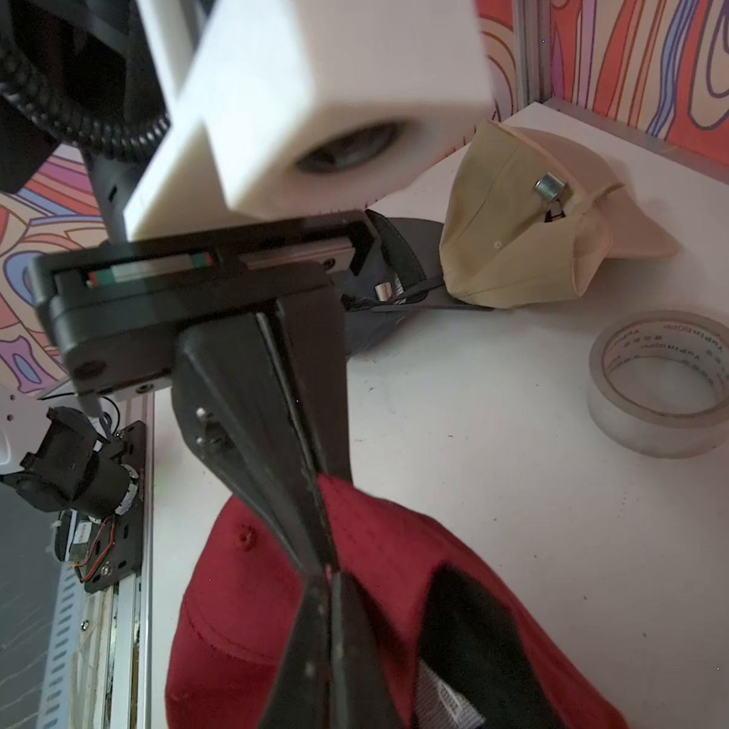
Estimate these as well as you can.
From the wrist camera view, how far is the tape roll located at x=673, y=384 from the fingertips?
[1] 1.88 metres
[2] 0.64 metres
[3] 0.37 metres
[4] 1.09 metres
[3] 0.37 metres

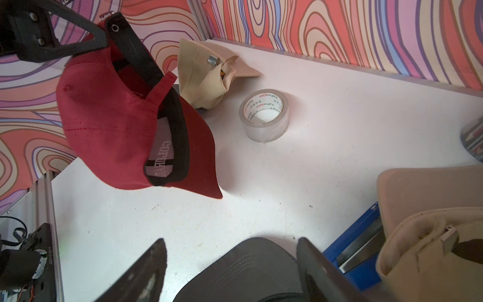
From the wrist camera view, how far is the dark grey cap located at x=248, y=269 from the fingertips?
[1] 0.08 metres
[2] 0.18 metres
[2] 0.18 metres

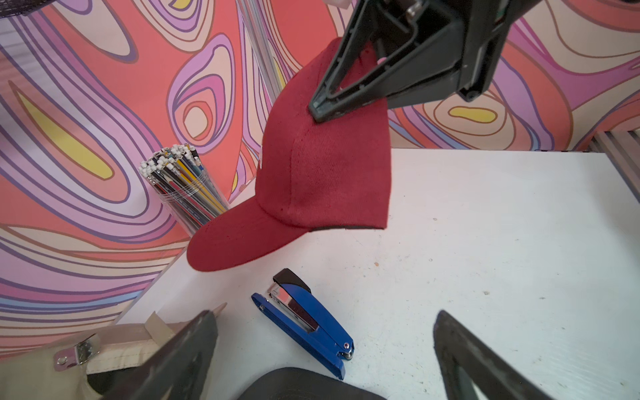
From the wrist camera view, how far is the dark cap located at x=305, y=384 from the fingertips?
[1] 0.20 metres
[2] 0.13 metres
[1] 0.20 metres

